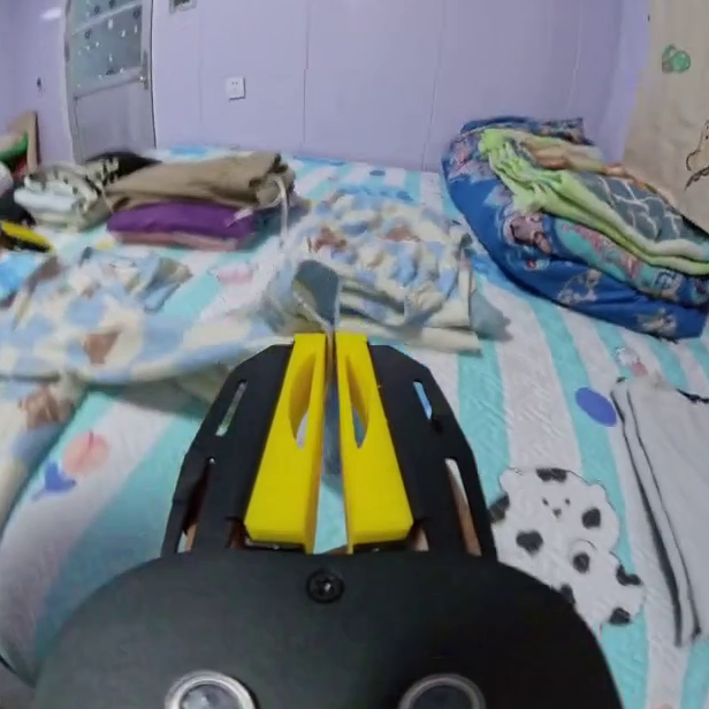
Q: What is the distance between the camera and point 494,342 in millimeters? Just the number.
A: 439
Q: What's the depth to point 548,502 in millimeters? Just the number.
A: 270
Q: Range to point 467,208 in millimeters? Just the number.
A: 763
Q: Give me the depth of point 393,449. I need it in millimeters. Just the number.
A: 77
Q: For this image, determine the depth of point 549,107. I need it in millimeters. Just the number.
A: 940
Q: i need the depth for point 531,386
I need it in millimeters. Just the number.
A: 383
